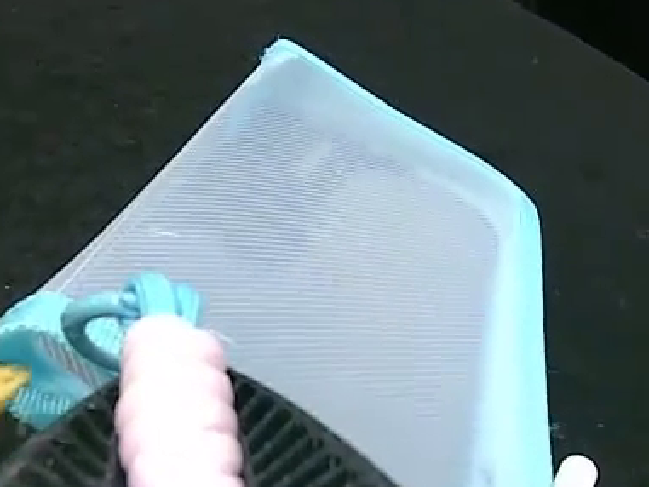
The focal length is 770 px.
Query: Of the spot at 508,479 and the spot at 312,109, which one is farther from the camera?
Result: the spot at 312,109
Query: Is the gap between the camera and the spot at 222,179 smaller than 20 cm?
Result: nope
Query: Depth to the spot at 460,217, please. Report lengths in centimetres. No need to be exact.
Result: 35 cm
